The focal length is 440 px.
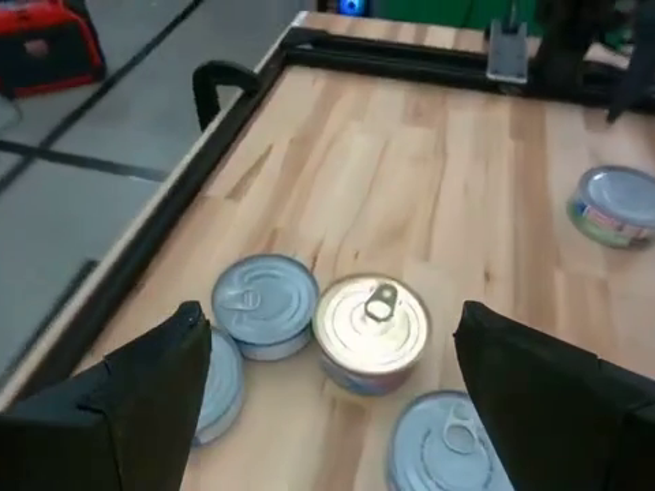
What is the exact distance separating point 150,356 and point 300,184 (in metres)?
0.43

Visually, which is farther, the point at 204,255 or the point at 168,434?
the point at 204,255

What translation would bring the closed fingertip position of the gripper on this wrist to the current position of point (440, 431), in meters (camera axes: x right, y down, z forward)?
(0.071, 0.101, 0.182)

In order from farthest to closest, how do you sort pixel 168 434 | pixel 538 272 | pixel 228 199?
pixel 228 199 → pixel 538 272 → pixel 168 434

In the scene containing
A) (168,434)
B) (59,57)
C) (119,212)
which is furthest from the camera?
(59,57)

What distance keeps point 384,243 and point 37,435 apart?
40.5 cm

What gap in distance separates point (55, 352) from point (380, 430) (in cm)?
25.8

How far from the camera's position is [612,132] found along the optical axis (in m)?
0.57

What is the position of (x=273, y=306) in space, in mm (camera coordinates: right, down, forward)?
(-44, 48, 350)

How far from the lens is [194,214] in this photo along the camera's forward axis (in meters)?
0.46

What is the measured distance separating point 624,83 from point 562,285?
172 millimetres

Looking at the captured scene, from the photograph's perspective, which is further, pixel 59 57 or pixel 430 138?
pixel 59 57

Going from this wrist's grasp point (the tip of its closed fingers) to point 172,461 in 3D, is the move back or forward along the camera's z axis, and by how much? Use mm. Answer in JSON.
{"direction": "back", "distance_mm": 31}

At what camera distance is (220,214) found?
1.505ft

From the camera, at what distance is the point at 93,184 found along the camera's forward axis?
1732 millimetres

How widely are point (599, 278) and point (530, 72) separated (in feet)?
1.08

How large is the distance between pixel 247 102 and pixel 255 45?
2.19 meters

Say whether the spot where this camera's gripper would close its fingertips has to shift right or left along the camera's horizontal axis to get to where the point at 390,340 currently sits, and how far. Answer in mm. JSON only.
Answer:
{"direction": "right", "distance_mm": 44}

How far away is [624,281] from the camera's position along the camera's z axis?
0.42 meters

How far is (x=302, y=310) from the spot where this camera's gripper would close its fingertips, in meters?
0.24

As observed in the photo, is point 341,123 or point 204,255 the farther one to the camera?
point 341,123

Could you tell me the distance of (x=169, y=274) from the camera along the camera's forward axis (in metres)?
0.41

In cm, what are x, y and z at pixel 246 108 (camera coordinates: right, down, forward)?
(-10.6, -17.8, 56.9)

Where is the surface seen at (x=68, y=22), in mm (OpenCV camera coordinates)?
(-1224, -1058, 1990)

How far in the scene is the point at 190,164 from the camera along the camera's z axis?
0.49m

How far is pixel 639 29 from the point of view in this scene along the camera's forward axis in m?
0.35

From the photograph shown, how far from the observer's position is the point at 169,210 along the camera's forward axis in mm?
443
